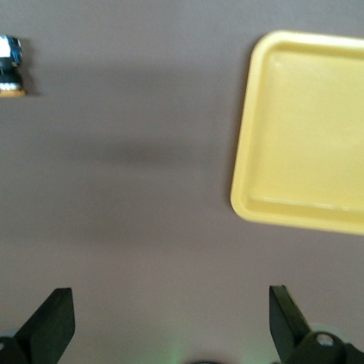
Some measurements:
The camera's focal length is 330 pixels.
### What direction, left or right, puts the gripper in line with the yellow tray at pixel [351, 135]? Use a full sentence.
In the photo, the yellow tray at pixel [351, 135] is found to the right of the gripper.

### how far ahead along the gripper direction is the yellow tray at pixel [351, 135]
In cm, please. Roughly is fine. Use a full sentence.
To be level with the yellow tray at pixel [351, 135], the gripper must still advance 31 cm.

